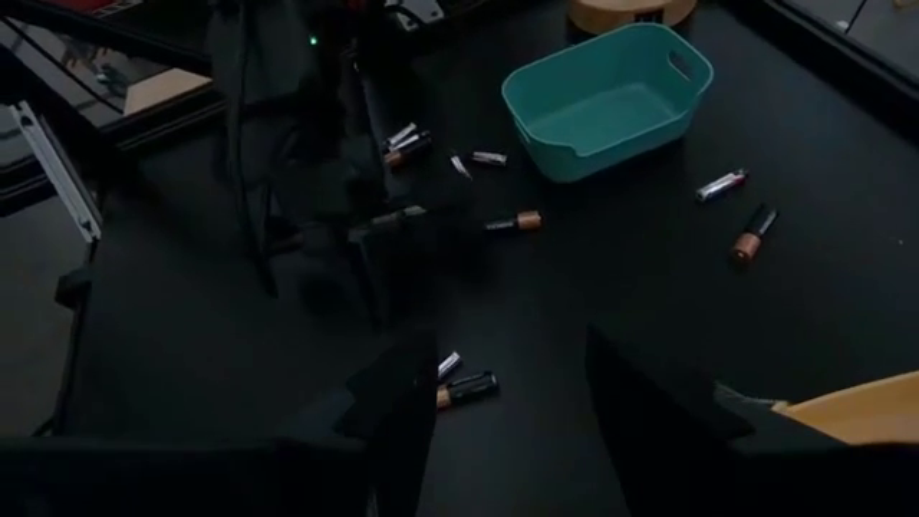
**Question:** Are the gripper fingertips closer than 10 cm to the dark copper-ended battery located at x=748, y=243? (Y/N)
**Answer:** N

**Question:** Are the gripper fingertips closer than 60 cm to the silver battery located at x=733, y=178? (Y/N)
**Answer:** Y

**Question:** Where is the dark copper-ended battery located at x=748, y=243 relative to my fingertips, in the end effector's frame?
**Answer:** right: 19.0 cm, then down: 4.8 cm, then forward: 21.8 cm

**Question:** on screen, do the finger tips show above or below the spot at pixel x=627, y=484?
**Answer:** above

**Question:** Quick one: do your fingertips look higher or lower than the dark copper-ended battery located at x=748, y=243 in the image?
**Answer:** lower

